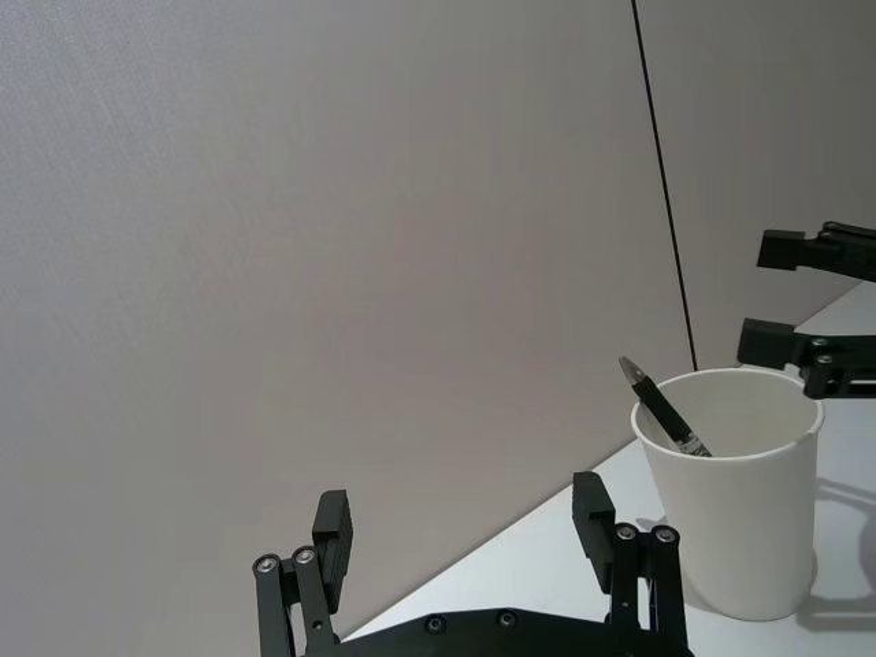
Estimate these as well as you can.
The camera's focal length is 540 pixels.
- the cup z distance from camera: 0.252 m
- the cup maximum length: 0.135 m
